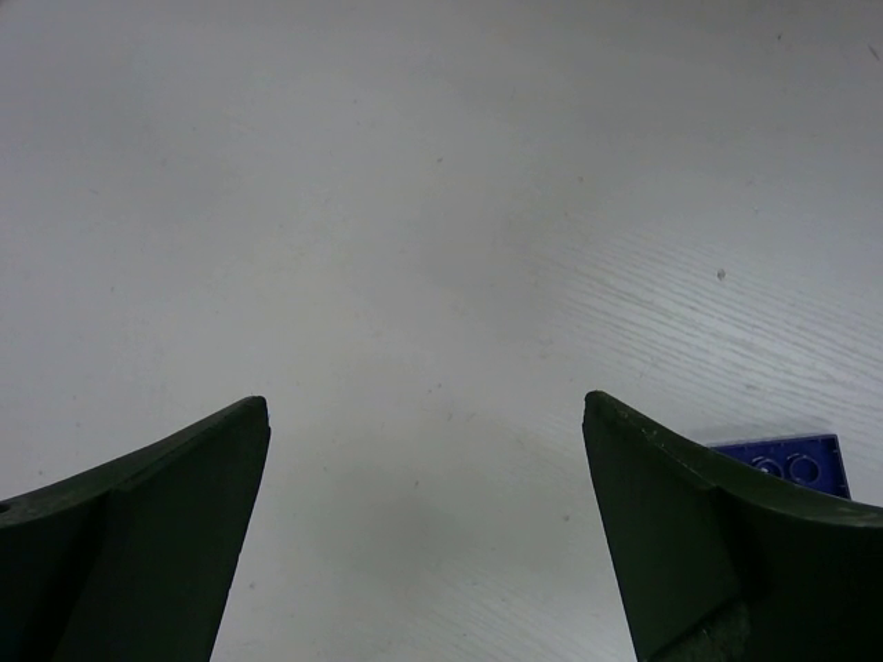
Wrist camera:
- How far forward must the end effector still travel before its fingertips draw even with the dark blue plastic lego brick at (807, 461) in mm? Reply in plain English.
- Roughly 37 mm ahead of the tips.
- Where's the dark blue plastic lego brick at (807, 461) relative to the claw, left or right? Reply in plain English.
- From what I can see, right.
